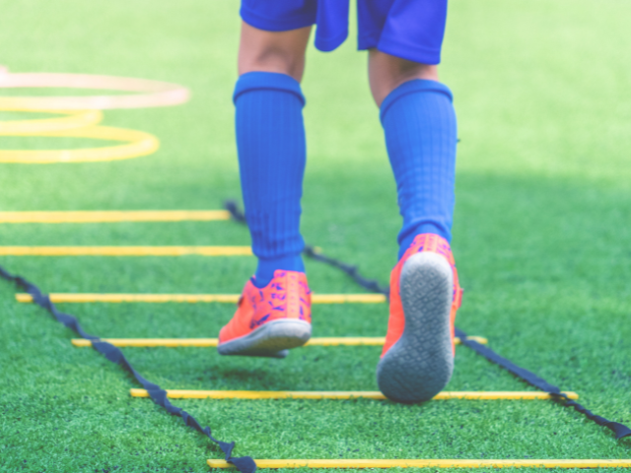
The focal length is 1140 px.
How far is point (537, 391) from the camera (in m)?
1.388
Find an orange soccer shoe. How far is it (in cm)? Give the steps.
Location: (420, 322)
Opposite edges: (408, 401), (432, 234)
Apparent span = sqrt((432 - 408)**2 + (401 - 234)**2) = 169 px
Actual span ~ 18.5 cm
Depth = focal length * actual span / apparent span = 1140 * 18.5 / 169 = 124.8 cm
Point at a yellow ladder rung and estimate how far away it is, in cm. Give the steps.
Location: (342, 393)
Opposite edges: (133, 393), (575, 397)
Apparent span = sqrt((575 - 133)**2 + (397 - 393)**2) = 442 px
Actual span ~ 52.4 cm
Depth = focal length * actual span / apparent span = 1140 * 52.4 / 442 = 135.1 cm
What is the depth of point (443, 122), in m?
1.326
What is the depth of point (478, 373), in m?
1.461
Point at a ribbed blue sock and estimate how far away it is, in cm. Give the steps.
Location: (271, 168)
Opposite edges: (267, 72), (269, 281)
Apparent span = sqrt((269 - 267)**2 + (281 - 72)**2) = 209 px
Actual span ~ 25.1 cm
Depth = focal length * actual span / apparent span = 1140 * 25.1 / 209 = 136.9 cm
